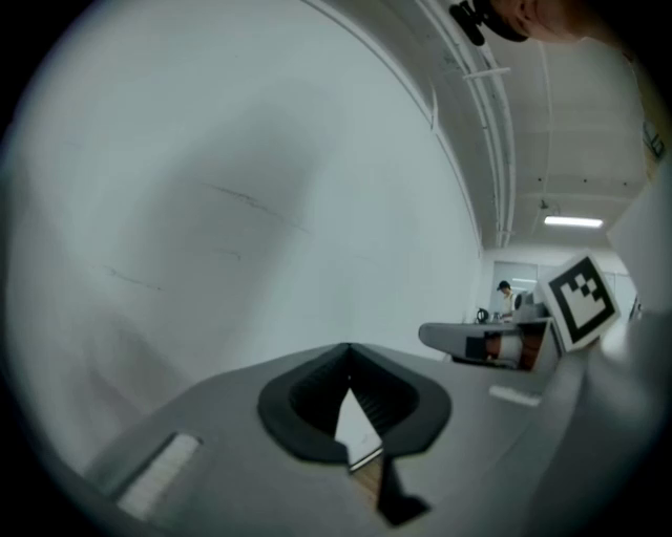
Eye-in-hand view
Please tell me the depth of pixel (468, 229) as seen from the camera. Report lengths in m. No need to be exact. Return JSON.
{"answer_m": 1.44}
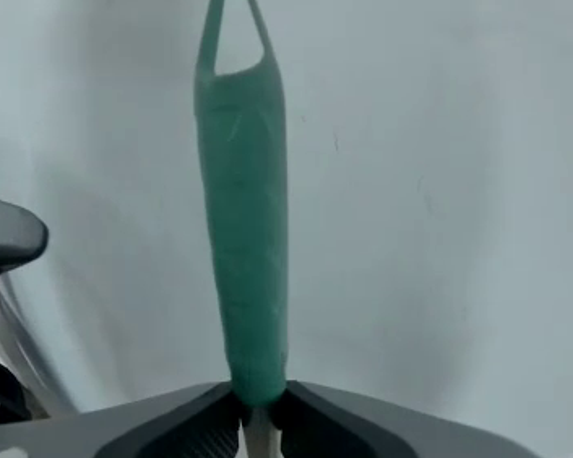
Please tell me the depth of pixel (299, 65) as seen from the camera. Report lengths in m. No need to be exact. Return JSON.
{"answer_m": 0.18}
